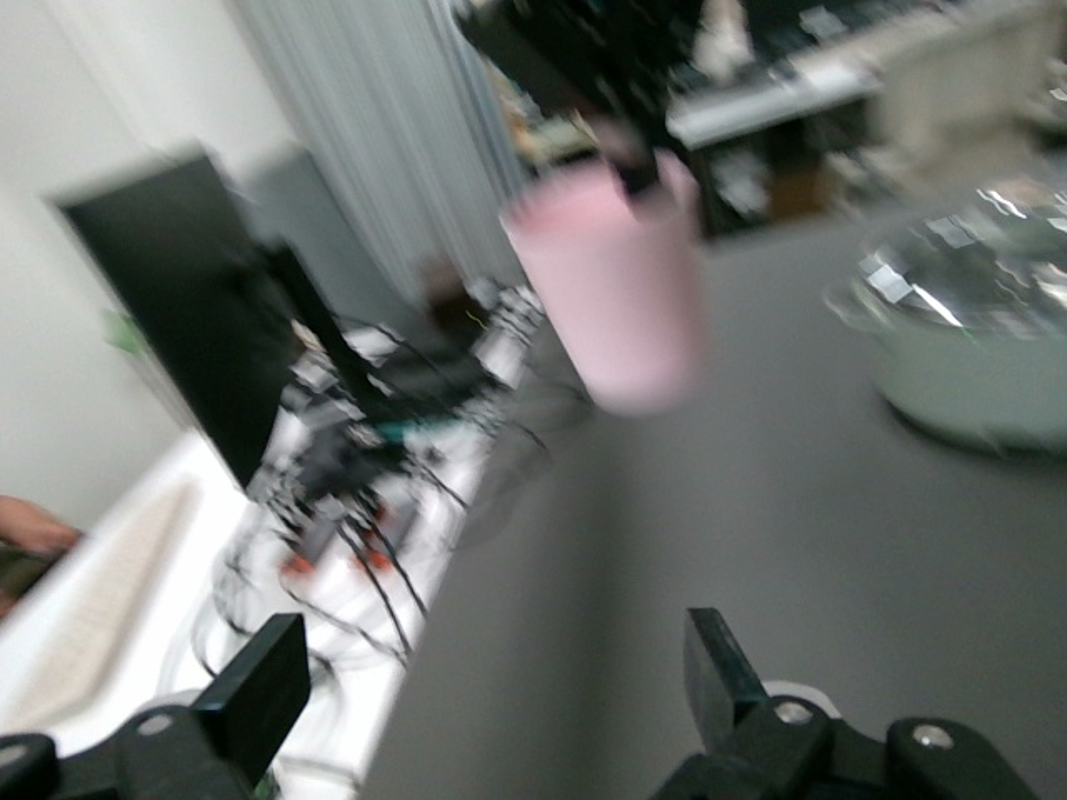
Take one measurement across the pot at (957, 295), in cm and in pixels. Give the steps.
True size ≈ 22.0 cm
Opposite edges: (945, 214), (945, 437)
Size in the image = 437 - 214 = 223 px
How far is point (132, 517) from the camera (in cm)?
104.1
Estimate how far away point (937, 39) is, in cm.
148.9
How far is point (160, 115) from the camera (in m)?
1.82
